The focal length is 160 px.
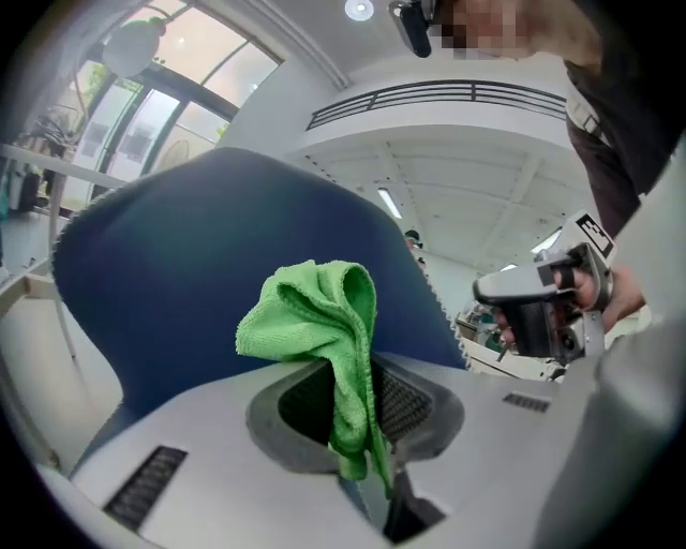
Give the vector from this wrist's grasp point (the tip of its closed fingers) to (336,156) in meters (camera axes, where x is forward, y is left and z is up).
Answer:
(2.640, 0.205, 2.358)

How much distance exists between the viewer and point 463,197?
2441mm

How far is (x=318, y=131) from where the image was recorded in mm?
2257

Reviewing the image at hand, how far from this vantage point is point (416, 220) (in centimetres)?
426.1

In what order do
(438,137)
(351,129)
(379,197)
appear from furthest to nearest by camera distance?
(379,197), (351,129), (438,137)

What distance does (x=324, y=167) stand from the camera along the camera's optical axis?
332.8 centimetres

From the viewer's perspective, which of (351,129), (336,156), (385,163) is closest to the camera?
(351,129)

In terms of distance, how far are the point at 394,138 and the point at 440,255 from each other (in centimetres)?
510.4

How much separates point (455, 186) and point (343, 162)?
214.4 centimetres

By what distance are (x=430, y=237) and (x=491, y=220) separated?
2.59 m

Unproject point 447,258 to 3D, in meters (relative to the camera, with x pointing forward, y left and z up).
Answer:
(5.482, -3.783, 0.568)

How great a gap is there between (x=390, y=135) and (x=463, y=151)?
3.231ft

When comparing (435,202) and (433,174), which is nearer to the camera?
(433,174)

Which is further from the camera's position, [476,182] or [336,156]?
[336,156]

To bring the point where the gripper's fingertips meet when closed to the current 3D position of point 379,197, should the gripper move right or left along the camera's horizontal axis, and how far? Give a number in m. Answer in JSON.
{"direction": "right", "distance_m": 0.861}

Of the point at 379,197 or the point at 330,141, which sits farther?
the point at 379,197

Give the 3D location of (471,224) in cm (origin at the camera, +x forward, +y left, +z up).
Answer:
(317.2, -292.8, 116.3)

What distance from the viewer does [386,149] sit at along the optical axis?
204.2cm

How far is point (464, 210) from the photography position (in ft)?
9.22

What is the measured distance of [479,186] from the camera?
6.397 ft

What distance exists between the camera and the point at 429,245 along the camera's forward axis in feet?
18.71

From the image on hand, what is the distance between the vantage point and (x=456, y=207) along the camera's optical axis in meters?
2.85

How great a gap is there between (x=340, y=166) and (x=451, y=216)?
274.3 centimetres

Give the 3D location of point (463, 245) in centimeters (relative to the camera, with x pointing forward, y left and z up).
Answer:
(441.5, -368.6, 91.7)

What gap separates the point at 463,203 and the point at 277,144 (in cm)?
384.3

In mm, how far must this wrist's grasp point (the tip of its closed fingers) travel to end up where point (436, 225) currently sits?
4946
